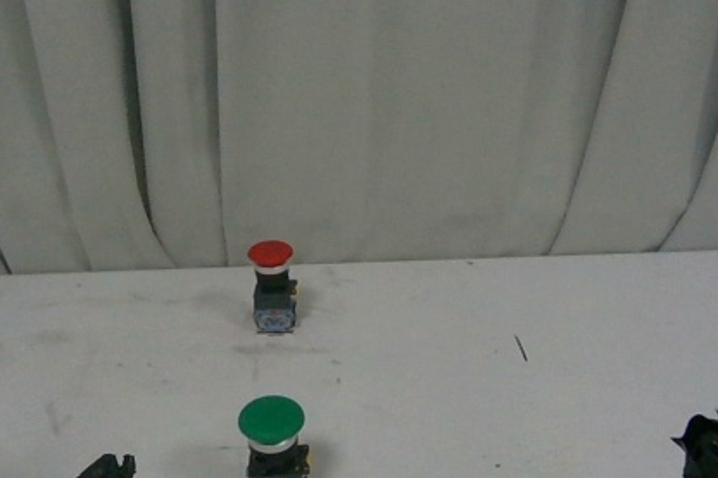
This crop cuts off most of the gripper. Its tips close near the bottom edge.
With respect to the gripper, is the green button at 273,459 located on the left or on the right?
left
How far above or below the gripper's pointing line does the green button at 273,459 sit in the in-hand camera in inches?
down: 8.1 inches
Tell me how much farther the gripper must advance to line up with the green button at 273,459. Use inches.
~8.7 inches
